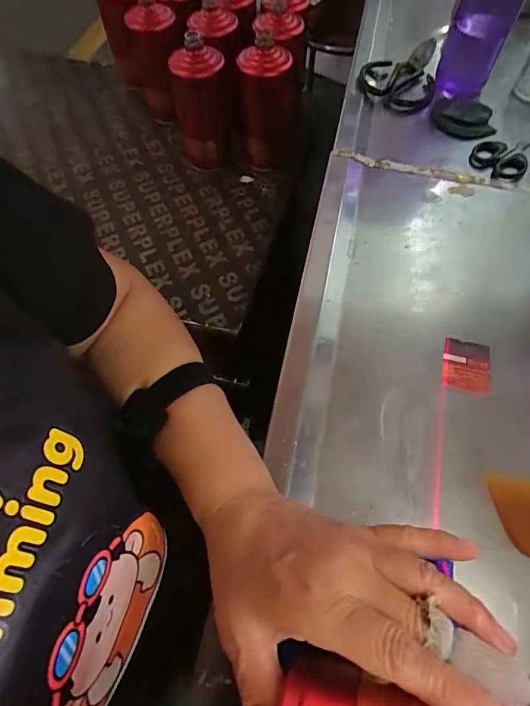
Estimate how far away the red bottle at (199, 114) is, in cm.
62.0
